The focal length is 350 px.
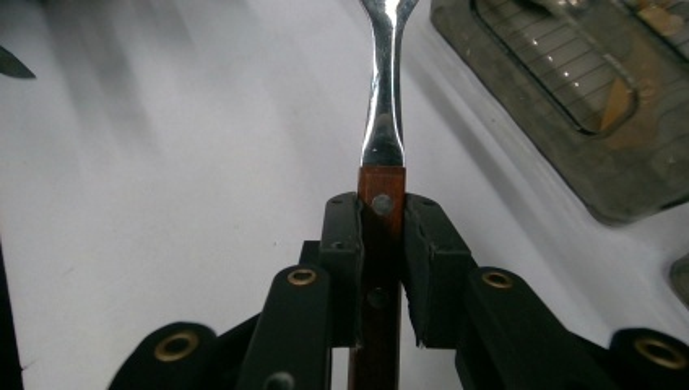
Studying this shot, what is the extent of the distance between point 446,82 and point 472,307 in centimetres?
15.3

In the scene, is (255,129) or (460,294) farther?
(255,129)

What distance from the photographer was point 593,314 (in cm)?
14.4

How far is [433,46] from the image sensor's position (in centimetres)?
19.8

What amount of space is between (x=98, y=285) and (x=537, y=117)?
224 millimetres

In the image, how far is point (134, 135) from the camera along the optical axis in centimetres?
20.2

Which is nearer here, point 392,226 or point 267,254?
point 392,226

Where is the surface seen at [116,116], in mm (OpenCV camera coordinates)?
(-136, -47, 209)

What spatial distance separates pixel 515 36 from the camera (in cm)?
14.6

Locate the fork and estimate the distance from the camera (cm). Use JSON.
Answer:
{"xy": [382, 122], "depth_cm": 8.4}

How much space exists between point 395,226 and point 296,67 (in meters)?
0.149

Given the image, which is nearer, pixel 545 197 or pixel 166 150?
pixel 545 197

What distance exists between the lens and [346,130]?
186mm

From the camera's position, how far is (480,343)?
0.061m

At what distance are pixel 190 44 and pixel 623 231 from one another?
0.254 meters

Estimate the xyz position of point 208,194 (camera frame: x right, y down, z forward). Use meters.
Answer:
(-0.070, 0.000, 0.184)

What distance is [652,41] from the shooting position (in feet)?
0.323

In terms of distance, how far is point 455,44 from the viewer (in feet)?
0.619
